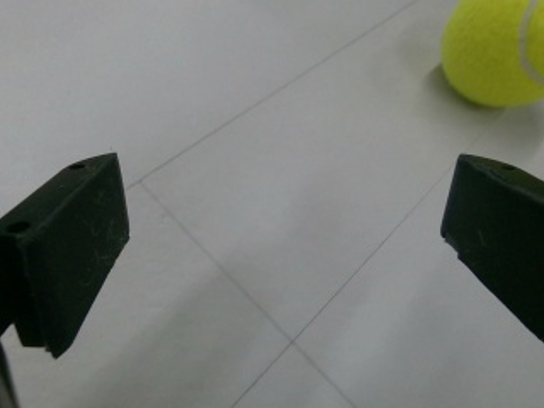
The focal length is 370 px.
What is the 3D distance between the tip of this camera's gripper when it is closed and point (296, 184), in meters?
0.060

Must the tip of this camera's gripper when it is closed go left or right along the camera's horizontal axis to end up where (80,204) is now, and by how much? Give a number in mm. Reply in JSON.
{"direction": "left", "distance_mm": 41}

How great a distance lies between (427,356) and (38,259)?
13.1cm

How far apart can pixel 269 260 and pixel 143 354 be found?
56mm

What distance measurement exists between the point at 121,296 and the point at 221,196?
0.184 ft

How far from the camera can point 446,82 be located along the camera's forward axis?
0.709 ft

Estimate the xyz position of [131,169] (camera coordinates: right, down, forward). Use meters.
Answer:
(-0.062, -0.015, 0.160)

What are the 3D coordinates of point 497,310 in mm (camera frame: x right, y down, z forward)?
(90, 42, 149)

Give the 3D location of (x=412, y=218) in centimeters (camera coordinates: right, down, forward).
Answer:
(6.2, 0.6, 16.6)

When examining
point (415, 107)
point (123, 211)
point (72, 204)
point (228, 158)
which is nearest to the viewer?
point (72, 204)

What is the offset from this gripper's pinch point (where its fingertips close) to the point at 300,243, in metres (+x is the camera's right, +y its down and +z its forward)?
(0.010, 0.021, 0.045)

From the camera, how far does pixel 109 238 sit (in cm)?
8.6

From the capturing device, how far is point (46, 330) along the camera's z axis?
0.211ft

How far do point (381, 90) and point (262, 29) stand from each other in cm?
8.0

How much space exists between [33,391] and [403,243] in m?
0.146

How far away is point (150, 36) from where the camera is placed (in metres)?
0.207

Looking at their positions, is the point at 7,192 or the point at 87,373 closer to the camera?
the point at 87,373

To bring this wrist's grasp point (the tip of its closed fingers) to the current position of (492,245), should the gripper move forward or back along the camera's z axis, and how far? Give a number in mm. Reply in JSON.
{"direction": "back", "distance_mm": 26}

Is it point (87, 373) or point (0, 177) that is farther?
point (0, 177)

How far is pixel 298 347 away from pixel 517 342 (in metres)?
0.086

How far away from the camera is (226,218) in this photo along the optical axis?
6.05 inches

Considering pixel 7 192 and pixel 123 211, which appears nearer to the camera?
pixel 123 211

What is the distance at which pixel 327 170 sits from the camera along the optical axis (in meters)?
0.173

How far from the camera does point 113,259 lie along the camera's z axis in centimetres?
8.7

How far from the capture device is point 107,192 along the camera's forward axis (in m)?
0.085

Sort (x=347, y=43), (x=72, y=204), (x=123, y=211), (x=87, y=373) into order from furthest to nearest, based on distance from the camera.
(x=347, y=43), (x=87, y=373), (x=123, y=211), (x=72, y=204)

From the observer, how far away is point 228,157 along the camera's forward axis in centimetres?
17.0
